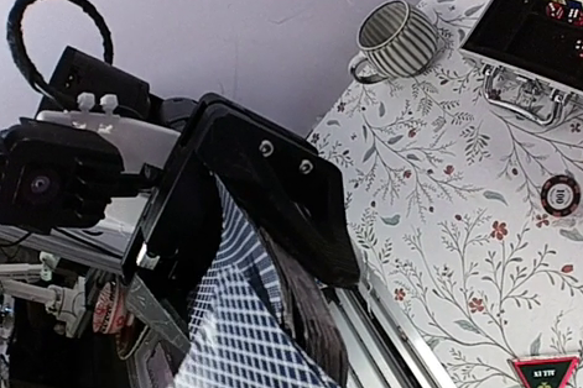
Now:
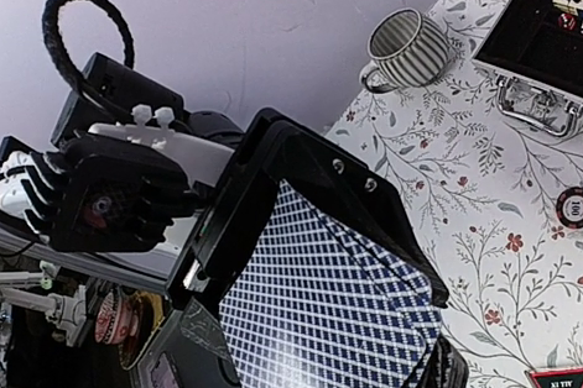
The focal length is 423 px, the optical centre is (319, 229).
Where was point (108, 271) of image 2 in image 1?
[104, 261]
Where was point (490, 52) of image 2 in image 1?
[477, 41]
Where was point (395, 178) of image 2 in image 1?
[383, 167]
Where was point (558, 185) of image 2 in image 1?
[543, 174]
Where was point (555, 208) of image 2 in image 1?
[539, 196]
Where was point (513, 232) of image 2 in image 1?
[497, 220]
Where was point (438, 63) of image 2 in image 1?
[427, 53]
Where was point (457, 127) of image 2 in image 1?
[444, 117]
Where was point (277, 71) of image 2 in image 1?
[269, 62]
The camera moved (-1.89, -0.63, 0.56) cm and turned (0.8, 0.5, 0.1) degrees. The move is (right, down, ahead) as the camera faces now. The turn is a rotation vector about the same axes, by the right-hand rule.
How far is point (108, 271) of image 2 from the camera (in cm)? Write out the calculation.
Same point in image 1: (104, 261)
Lens distortion: too large to triangulate
Depth by eye: about 68.5 cm
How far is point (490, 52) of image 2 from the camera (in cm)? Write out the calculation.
Same point in image 1: (477, 41)
Lens distortion: too large to triangulate
Depth by eye: about 44.1 cm
